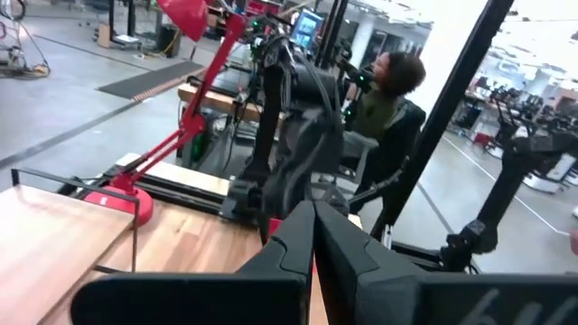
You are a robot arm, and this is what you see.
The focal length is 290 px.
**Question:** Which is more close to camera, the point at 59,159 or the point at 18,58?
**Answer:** the point at 59,159

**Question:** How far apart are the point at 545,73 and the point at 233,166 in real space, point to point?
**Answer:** approx. 15.2 ft

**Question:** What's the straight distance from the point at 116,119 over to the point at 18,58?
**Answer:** approx. 5.9 ft

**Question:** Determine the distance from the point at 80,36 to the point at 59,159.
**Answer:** approx. 13.7 ft

